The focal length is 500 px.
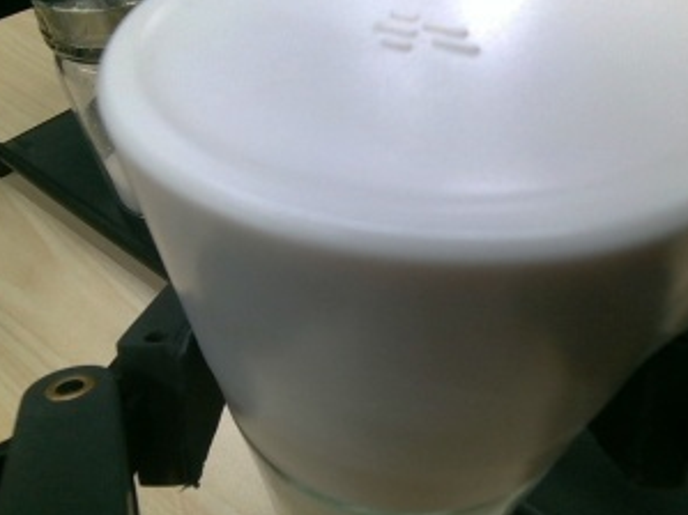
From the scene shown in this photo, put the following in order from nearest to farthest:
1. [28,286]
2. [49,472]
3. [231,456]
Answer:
[49,472], [231,456], [28,286]

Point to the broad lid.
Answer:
(433, 150)

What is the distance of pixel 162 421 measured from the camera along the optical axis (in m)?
0.07

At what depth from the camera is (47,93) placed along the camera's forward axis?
0.32 metres

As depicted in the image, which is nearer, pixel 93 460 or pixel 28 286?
pixel 93 460

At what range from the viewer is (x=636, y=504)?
138 mm

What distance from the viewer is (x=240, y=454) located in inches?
6.56

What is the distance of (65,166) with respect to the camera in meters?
0.24

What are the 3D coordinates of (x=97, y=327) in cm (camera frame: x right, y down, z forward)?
(-9.8, 2.8, 20.0)

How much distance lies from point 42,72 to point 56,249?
0.572ft

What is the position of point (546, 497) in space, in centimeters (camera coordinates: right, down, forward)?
(5.9, 7.0, 14.5)

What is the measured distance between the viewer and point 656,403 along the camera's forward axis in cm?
7.1

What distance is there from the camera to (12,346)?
19.4 centimetres

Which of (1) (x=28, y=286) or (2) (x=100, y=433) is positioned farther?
(1) (x=28, y=286)

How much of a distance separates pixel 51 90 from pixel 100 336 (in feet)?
0.67

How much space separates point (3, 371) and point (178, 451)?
0.15 meters

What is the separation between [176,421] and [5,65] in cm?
37.0

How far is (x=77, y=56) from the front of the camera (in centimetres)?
16.7
